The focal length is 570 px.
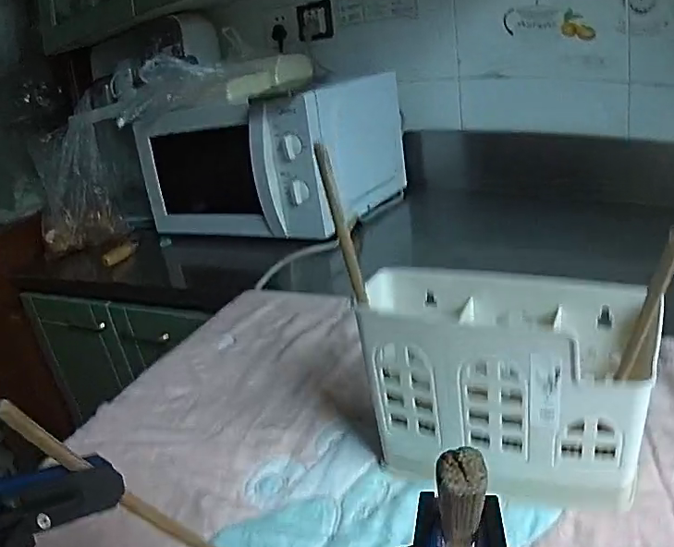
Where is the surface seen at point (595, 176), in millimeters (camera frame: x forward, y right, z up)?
(991, 478, 197)

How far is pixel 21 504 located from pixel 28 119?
1465mm

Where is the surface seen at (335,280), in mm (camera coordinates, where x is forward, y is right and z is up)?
(795, -3, -10)

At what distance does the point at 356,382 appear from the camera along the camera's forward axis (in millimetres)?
540

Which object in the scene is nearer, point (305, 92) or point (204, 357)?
point (204, 357)

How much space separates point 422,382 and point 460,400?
0.028 metres

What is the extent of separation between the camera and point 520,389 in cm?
32.7

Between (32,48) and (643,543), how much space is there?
164.2 cm

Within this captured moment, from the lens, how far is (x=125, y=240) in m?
1.180

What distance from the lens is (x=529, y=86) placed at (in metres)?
1.012

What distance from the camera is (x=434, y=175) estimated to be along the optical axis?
1169 millimetres

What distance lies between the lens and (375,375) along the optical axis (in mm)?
387

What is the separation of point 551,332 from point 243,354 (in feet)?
1.316

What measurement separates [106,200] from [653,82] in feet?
3.761

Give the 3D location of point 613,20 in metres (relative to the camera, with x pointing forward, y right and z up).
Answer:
(0.877, 0.467, 0.482)

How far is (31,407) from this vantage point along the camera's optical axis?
4.325 feet

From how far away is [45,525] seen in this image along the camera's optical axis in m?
0.174

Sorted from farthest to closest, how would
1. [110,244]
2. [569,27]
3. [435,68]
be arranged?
[110,244] → [435,68] → [569,27]

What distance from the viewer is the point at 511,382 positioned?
0.328 m

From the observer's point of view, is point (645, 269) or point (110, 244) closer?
point (645, 269)

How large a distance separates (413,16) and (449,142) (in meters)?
0.278

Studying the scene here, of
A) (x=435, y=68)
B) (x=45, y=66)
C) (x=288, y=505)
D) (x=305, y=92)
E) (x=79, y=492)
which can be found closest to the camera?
(x=79, y=492)

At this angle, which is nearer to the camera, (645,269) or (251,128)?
(645,269)
